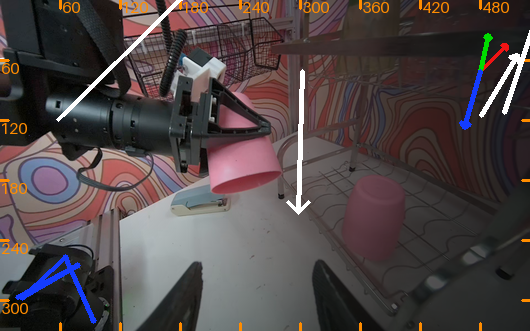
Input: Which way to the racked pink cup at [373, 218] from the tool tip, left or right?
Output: right
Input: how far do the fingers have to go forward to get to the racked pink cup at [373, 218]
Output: 12.9 cm
